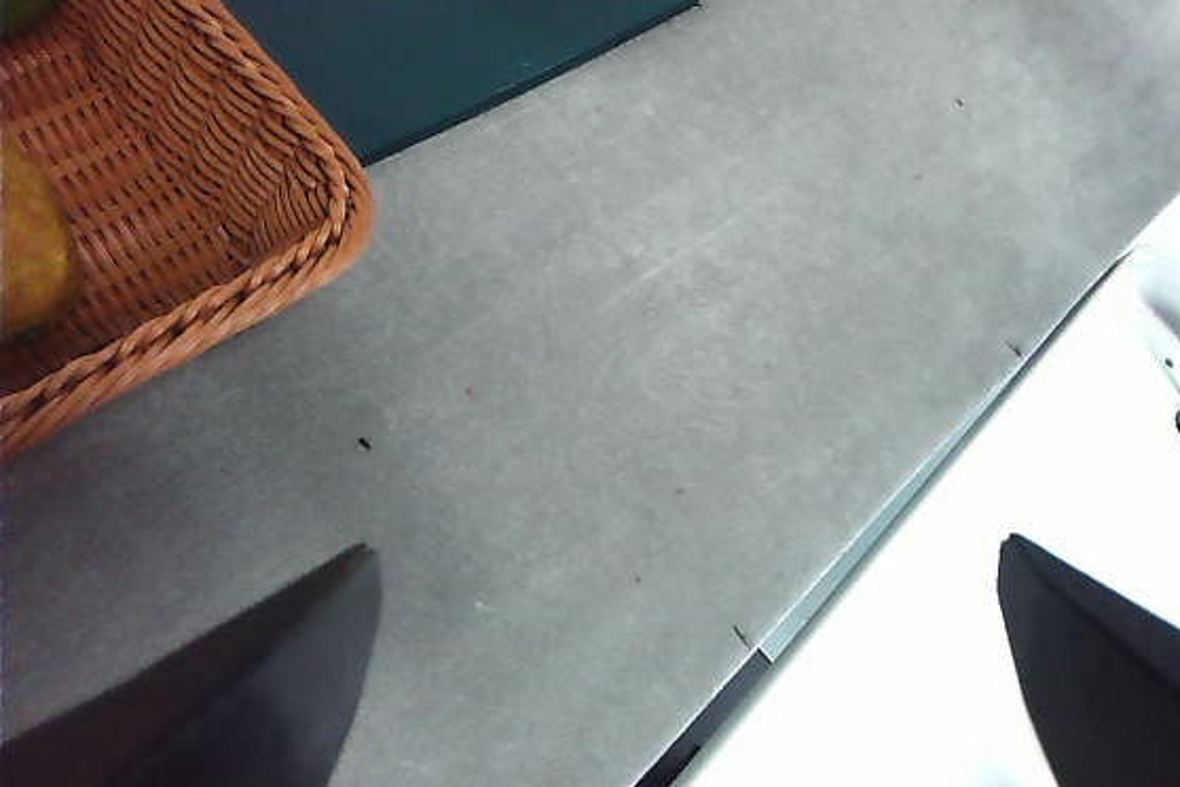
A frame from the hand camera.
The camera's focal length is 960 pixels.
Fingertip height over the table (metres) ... 0.234
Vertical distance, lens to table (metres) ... 0.348
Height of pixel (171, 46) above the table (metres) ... 0.047
